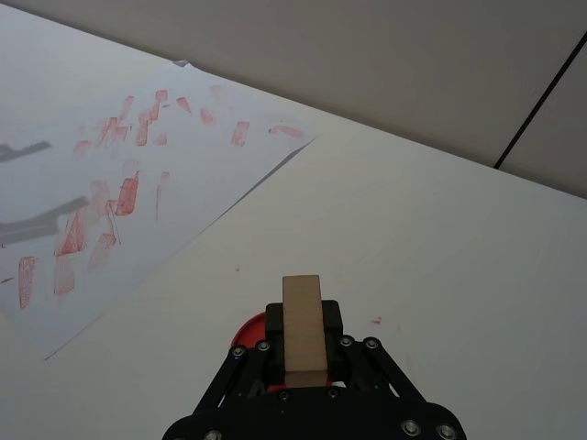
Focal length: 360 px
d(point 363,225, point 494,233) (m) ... 0.117
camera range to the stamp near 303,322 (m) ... 0.153
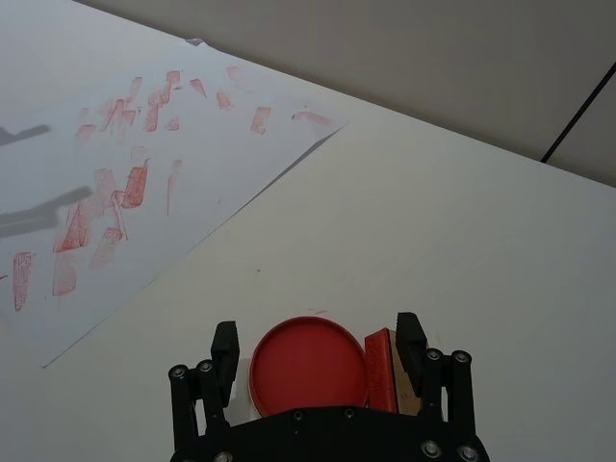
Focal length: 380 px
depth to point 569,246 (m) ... 0.293
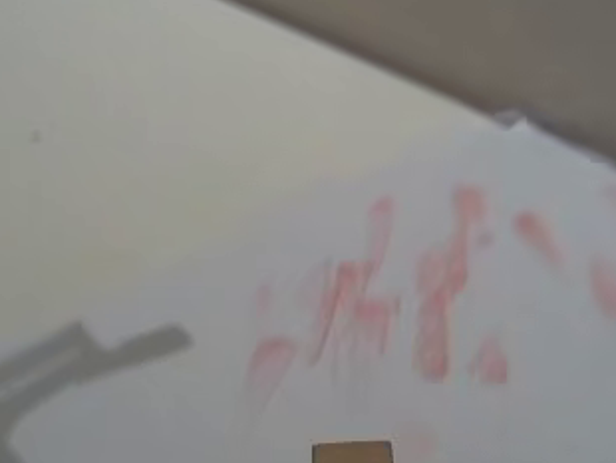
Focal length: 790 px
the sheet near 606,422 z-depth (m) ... 0.234
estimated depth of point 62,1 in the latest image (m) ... 0.414
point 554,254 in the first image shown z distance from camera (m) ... 0.307
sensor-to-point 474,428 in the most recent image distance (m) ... 0.230
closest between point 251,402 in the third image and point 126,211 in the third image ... point 251,402 in the third image
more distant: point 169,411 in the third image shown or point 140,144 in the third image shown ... point 140,144 in the third image shown
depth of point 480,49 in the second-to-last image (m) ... 0.302
